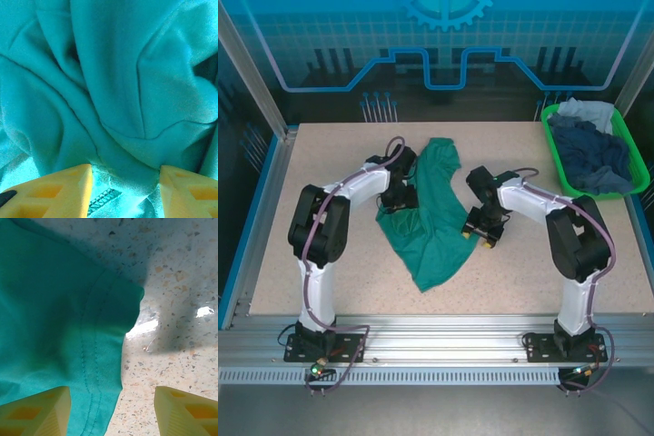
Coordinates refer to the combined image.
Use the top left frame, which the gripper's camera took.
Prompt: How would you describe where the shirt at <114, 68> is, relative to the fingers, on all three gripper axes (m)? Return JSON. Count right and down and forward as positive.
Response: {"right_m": -0.004, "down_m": -0.057, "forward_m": -0.005}

